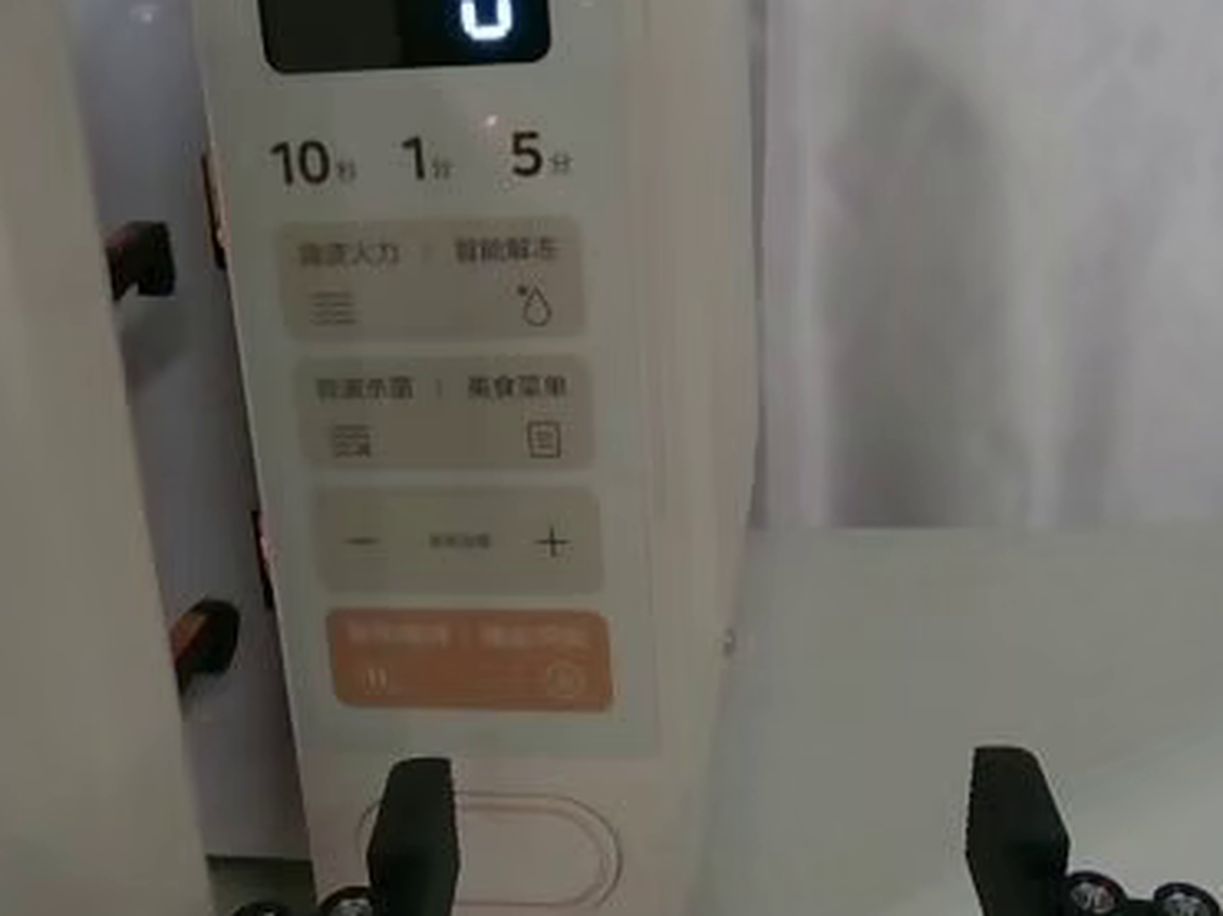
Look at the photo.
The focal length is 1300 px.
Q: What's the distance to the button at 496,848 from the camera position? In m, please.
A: It's 0.274m away.
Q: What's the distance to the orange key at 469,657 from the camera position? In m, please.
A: It's 0.261m away.
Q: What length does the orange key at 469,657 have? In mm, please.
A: Best guess, 57mm.
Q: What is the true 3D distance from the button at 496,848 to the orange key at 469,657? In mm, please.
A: My estimate is 46mm.
